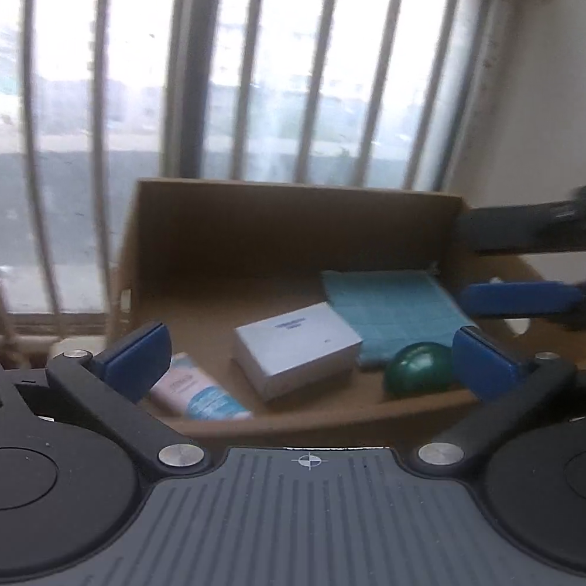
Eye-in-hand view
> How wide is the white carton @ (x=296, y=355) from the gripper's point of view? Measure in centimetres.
6.6 cm
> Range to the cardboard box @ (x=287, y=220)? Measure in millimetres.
451 mm
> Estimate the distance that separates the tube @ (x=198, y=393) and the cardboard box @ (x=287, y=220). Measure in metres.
0.204 m
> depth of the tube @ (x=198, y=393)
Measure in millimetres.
307 mm
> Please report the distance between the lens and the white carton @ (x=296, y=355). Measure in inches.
13.4 in
